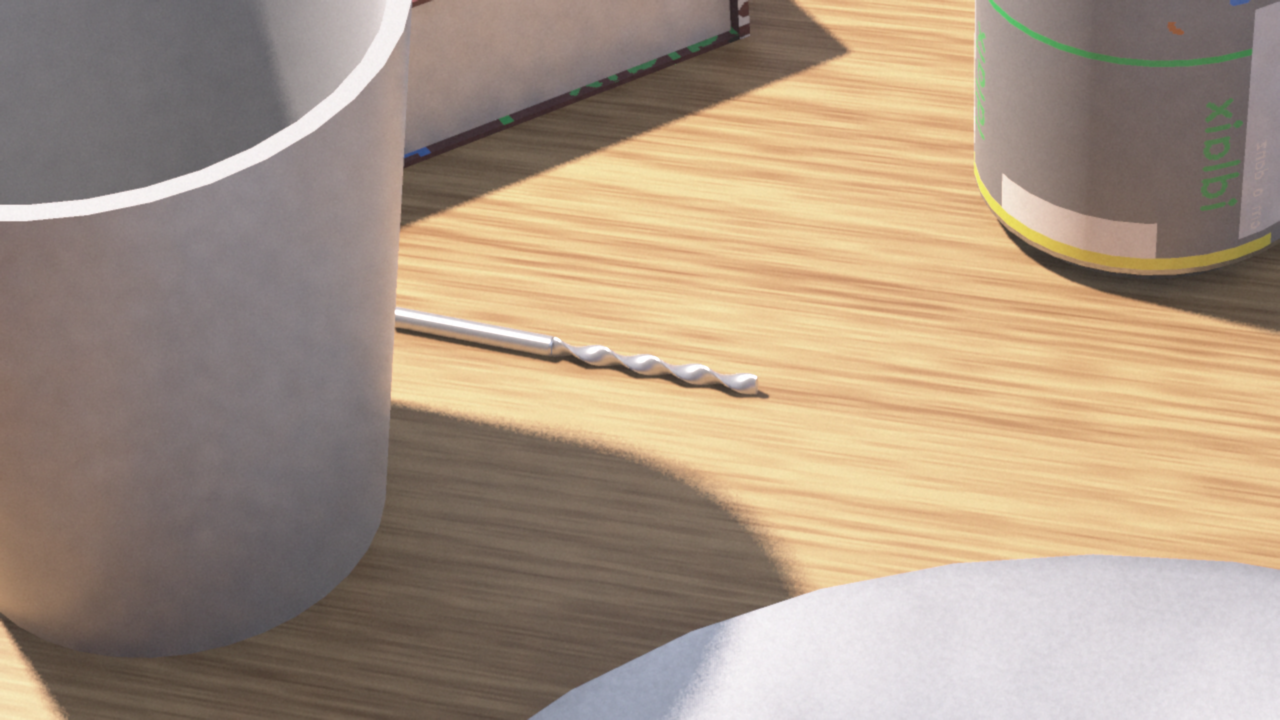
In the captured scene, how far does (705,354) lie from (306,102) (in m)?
0.07

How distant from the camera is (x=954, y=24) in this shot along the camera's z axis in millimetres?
540

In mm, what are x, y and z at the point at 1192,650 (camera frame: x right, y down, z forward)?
(69, 36, 410)

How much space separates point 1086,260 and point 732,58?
8.2cm

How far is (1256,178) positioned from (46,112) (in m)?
0.17

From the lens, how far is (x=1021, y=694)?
0.41 metres

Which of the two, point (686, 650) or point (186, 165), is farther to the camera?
point (186, 165)

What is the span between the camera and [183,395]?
15.78 inches

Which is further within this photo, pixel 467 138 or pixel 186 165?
pixel 467 138

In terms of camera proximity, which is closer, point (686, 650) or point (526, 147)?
point (686, 650)

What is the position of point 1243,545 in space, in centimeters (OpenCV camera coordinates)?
(8.2, 2.5, 44.2)

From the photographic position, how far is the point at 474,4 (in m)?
0.51

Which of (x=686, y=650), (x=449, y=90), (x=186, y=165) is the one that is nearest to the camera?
(x=686, y=650)

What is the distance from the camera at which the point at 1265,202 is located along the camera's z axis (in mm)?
477

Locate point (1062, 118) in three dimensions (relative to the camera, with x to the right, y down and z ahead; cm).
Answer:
(6.1, -3.5, 46.9)

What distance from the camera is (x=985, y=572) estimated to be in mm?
420

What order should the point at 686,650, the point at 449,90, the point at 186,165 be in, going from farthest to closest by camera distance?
the point at 449,90
the point at 186,165
the point at 686,650

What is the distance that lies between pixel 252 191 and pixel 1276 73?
0.520ft

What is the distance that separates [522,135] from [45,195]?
9.2 cm

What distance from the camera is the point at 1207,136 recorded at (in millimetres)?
465

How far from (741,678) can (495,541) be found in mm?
55

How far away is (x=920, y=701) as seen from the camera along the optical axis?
0.41m

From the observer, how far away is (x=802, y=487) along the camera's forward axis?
1.497 ft
